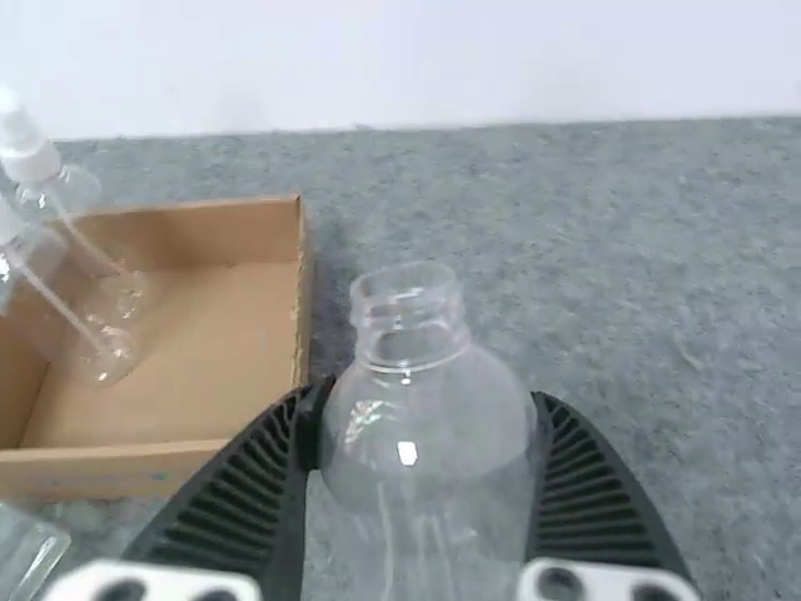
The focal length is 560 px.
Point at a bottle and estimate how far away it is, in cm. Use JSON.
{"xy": [429, 451], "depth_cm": 10.9}
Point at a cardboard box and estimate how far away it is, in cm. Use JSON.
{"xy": [223, 332], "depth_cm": 34.8}
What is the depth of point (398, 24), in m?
0.409
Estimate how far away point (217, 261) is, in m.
0.370
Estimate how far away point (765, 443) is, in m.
0.299
